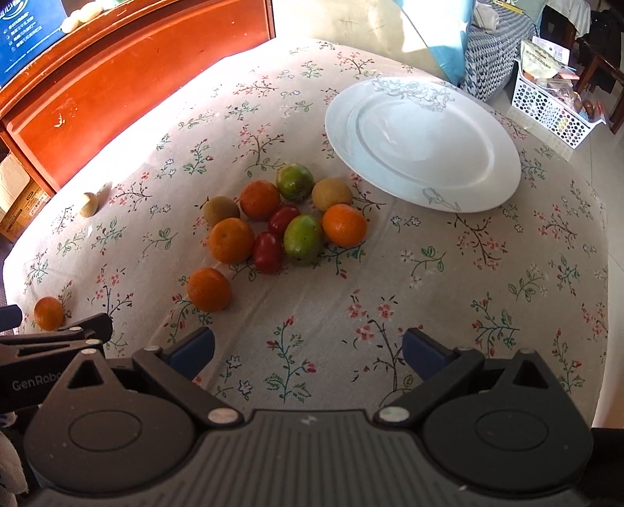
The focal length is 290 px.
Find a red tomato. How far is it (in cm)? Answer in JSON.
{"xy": [267, 245], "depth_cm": 19.5}
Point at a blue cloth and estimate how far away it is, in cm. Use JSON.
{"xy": [447, 43], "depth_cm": 26.0}
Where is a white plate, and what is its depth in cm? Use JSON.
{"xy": [414, 138], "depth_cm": 25.5}
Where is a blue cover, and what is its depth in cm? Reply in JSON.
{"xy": [490, 53], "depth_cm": 43.1}
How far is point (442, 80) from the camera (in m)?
0.30
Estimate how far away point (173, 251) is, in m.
0.22
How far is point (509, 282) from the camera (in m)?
0.19
